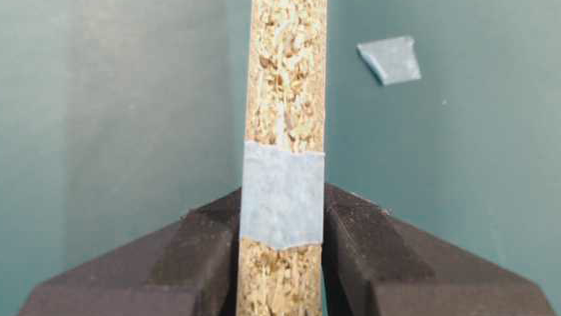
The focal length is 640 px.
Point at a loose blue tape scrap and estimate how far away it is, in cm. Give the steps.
Pixel: (391, 59)
Endpoints: (367, 65), (415, 56)
Size in pixels = √((415 - 367)² + (65 - 56)²) = 49 px
Actual size ≈ 1.7 cm
Depth = focal length × actual size / size in pixels = 640 × 1.7 / 49 = 22.2 cm
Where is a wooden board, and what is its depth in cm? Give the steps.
Pixel: (282, 143)
Endpoints: (243, 167), (323, 169)
Size in pixels = √((323 - 243)² + (169 - 167)²) = 80 px
Actual size ≈ 1.5 cm
Depth = focal length × actual size / size in pixels = 640 × 1.5 / 80 = 12.0 cm
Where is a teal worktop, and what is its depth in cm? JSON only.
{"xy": [85, 73], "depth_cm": 21.9}
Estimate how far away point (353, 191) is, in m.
0.198
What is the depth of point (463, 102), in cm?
20.8
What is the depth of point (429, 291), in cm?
7.8
